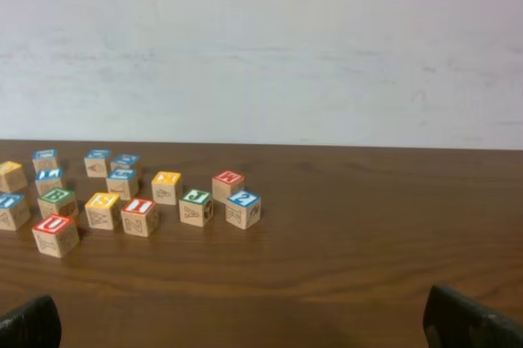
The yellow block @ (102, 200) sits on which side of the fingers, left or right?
The answer is left.
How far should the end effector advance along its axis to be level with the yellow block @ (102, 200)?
I'd say 293 mm.
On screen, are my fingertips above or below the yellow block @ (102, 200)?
In the image, the fingertips are below the yellow block @ (102, 200).
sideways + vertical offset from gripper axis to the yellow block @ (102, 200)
It's 150 mm left and 104 mm down in the gripper's frame.
